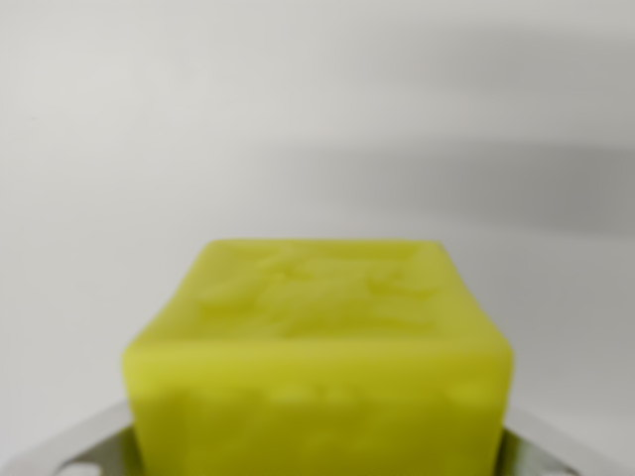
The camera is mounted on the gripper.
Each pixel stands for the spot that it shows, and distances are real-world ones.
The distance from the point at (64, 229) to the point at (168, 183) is 85 mm.
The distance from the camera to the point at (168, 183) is 359 mm.
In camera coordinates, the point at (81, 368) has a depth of 396 mm.
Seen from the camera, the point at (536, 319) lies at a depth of 375 mm.
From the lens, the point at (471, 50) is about 328 mm away.
